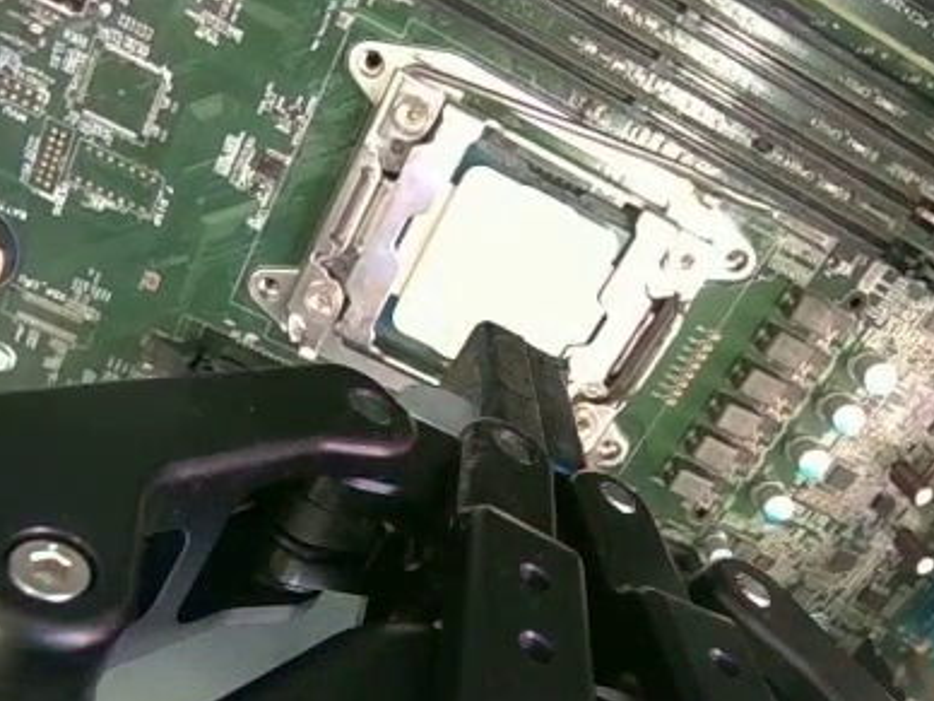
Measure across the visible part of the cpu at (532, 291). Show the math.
Physical size ~ 4.5 cm
Edges: (424, 239), (595, 322)
Size in the image = sqrt((595 - 424)**2 + (322 - 239)**2) = 190 px
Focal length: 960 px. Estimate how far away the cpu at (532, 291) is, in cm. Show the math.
Distance from the camera = focal length * physical size / size in the image = 960 * 4.5 / 190 = 22.7 cm
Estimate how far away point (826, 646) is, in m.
0.112
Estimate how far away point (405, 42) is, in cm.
20.4
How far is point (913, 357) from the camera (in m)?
0.236
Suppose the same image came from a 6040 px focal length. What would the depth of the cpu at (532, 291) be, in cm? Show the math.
Distance from the camera = focal length * physical size / size in the image = 6040 * 4.5 / 190 = 143.1 cm
